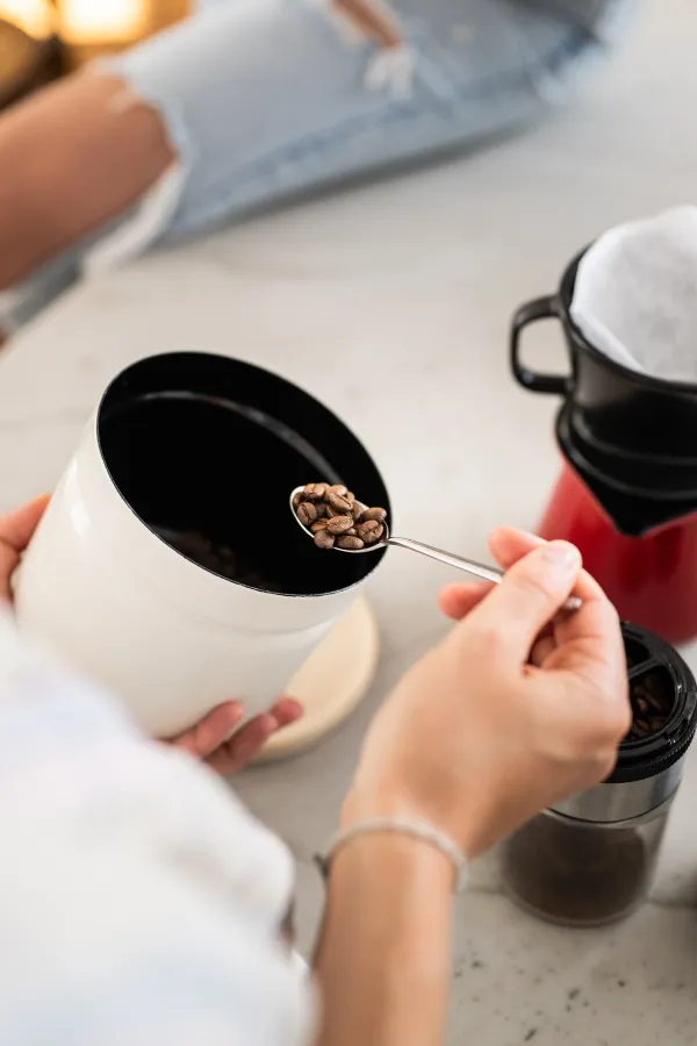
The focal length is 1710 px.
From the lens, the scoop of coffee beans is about 30 inches away.
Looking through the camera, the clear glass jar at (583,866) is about 31 inches away.
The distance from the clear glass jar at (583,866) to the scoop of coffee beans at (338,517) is 8 inches.
